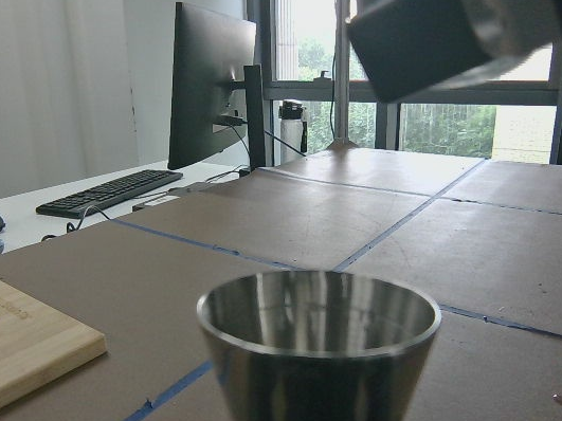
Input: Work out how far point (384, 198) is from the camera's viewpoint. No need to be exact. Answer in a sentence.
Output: It's 0.89 m away.
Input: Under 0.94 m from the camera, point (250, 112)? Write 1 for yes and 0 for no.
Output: 0
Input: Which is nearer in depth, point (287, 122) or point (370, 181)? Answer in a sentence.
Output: Pretty sure it's point (370, 181).
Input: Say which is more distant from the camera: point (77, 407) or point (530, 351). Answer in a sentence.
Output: Point (530, 351) lies farther out.
